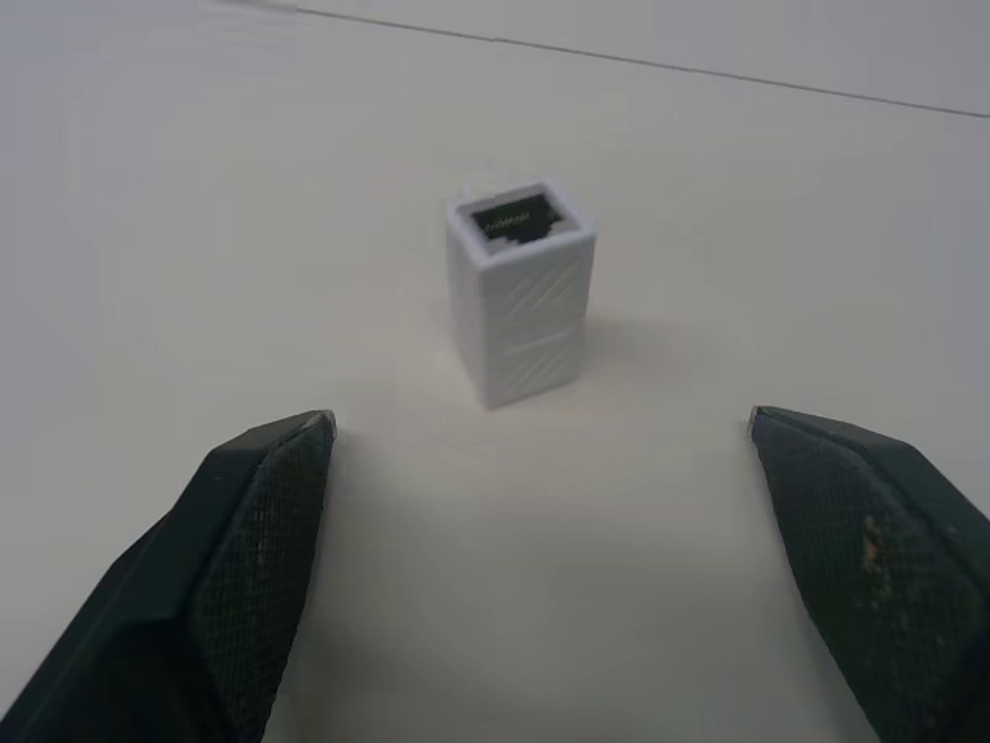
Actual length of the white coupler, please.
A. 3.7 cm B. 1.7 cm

A

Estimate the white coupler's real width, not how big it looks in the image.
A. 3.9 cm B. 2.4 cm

B

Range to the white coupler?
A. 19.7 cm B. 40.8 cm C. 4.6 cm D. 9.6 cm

D

